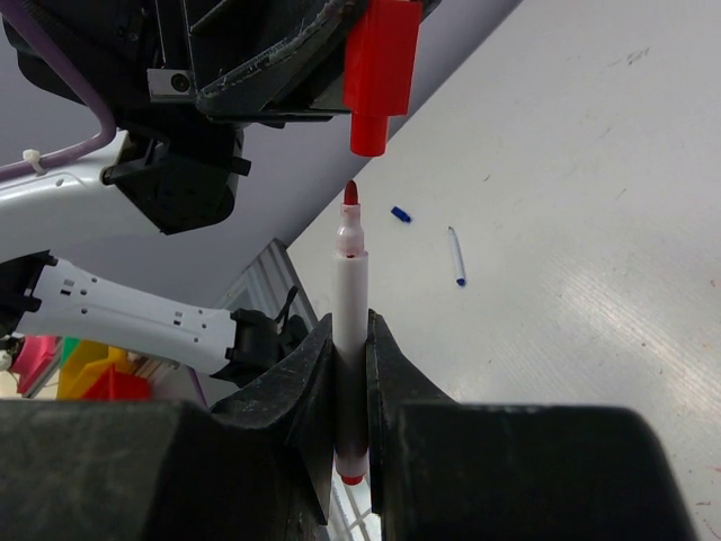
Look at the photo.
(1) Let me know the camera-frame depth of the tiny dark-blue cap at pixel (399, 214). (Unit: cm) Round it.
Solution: 64 cm
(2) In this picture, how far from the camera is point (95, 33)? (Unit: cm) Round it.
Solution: 20 cm
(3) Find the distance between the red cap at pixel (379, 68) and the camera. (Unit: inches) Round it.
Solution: 4 in
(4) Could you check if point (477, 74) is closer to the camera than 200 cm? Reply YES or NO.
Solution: YES
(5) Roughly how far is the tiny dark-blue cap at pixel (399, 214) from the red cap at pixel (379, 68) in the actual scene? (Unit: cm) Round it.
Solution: 54 cm
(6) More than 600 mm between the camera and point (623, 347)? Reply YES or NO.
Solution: NO
